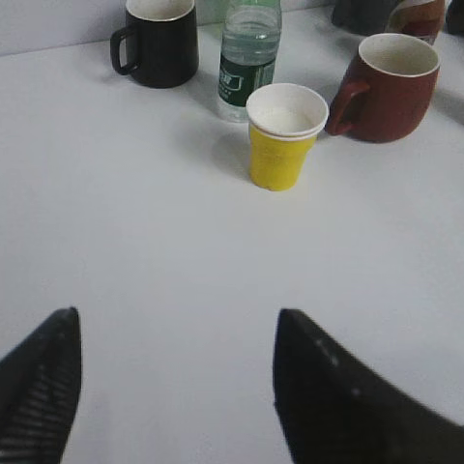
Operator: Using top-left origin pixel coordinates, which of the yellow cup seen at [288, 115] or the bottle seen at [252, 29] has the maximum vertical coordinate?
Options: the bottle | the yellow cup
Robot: the yellow cup
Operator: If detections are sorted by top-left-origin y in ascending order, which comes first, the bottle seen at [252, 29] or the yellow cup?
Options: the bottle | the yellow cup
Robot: the bottle
